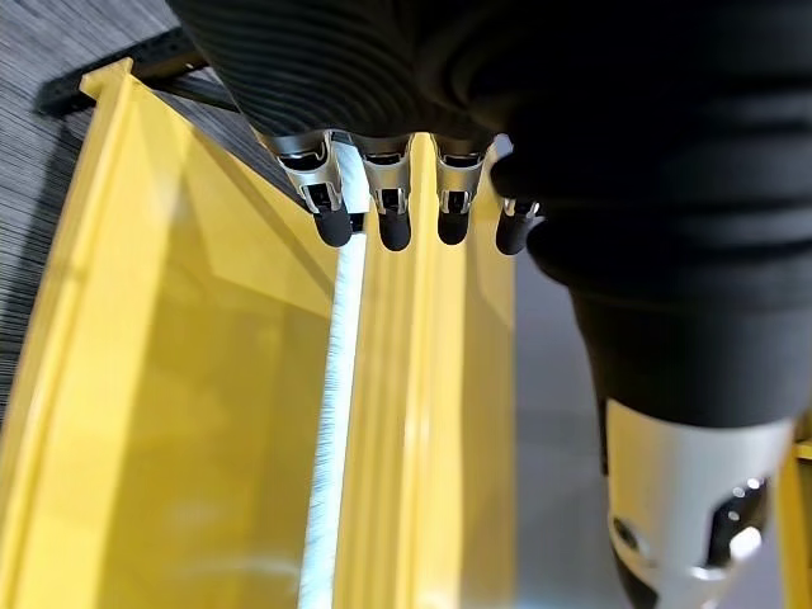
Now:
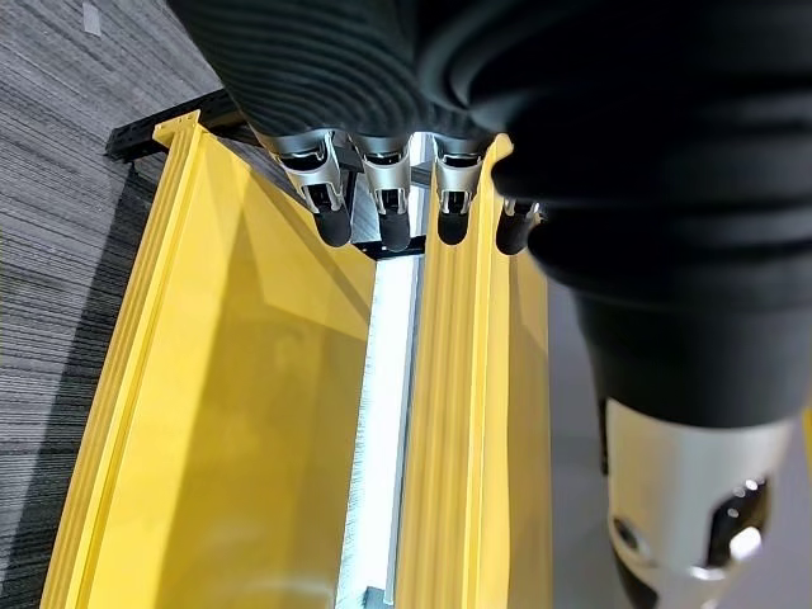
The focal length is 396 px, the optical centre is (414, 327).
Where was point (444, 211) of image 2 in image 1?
on the gripper
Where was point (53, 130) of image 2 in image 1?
out of view
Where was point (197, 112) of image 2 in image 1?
[127, 60]
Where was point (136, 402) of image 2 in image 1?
[62, 381]
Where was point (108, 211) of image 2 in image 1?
[37, 173]
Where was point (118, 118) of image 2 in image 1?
[46, 71]
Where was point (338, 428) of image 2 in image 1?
[300, 407]
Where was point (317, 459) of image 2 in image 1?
[278, 440]
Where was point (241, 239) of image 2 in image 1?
[184, 204]
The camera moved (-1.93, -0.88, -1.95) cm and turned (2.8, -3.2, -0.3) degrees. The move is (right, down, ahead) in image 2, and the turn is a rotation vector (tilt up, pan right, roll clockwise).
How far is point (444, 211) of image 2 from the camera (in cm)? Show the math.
In image 1: it moves with the camera, so can't triangulate
Estimated depth ≈ 16.3 cm
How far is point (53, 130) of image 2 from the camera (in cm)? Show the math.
In image 1: out of view, so can't triangulate
Estimated depth ≈ 45.9 cm
